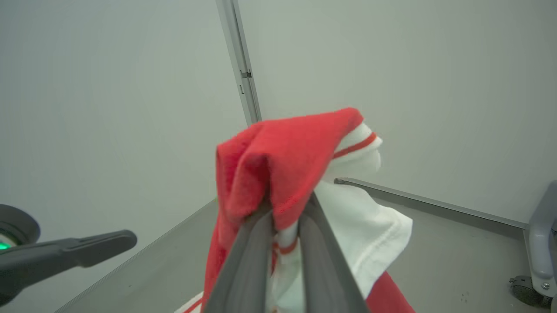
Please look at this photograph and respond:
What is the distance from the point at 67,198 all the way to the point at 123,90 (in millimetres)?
319

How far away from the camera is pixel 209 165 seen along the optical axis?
2.715 feet

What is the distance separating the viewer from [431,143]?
614mm

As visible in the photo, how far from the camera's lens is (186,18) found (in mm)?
651

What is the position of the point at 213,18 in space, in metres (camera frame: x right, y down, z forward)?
(-0.217, -0.462, 0.708)

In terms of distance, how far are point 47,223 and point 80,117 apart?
28.3 centimetres

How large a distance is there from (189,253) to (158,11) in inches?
30.80

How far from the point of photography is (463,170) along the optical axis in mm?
593

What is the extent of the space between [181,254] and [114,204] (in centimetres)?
29.0

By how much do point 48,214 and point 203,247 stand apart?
448mm

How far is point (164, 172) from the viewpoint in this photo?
708 mm

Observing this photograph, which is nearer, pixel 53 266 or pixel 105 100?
pixel 53 266

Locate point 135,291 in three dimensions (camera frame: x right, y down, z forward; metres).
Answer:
(-0.454, 0.433, 0.665)

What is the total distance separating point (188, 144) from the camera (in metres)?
0.749

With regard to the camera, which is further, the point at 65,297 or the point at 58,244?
the point at 65,297

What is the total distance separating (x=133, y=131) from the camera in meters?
0.617

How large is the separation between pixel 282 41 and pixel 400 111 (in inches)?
18.33

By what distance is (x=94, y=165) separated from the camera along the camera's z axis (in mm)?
566

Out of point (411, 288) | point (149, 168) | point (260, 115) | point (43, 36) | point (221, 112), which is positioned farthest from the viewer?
point (260, 115)

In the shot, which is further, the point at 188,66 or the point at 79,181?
the point at 188,66

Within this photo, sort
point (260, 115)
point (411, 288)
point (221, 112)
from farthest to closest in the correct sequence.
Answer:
point (260, 115), point (221, 112), point (411, 288)

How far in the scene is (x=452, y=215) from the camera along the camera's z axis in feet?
2.319

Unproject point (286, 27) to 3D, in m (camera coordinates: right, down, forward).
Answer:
(0.029, -0.440, 0.725)
